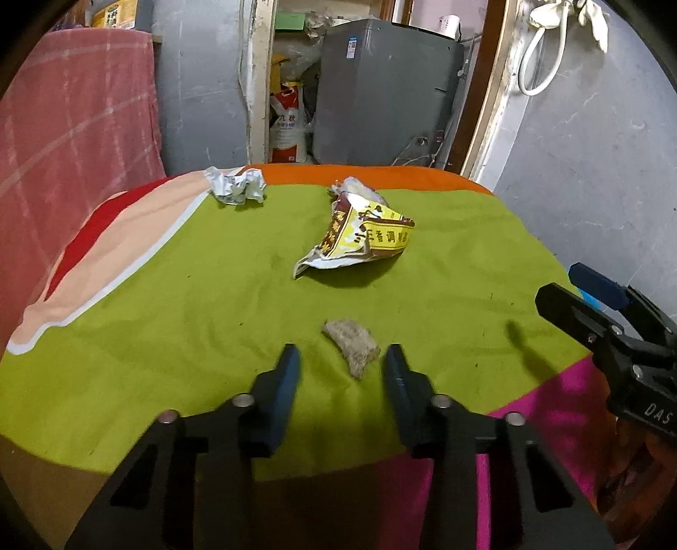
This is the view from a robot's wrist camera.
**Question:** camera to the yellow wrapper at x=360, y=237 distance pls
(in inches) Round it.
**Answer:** around 6 inches

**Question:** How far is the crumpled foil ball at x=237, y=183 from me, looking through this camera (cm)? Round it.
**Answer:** around 18 centimetres

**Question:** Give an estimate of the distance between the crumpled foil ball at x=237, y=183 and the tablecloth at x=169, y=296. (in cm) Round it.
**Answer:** around 10 centimetres

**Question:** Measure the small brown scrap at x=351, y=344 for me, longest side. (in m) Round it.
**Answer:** around 0.03 metres

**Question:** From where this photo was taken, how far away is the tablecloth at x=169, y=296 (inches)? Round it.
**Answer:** around 5 inches

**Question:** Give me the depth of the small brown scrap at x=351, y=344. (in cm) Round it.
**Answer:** around 12 centimetres

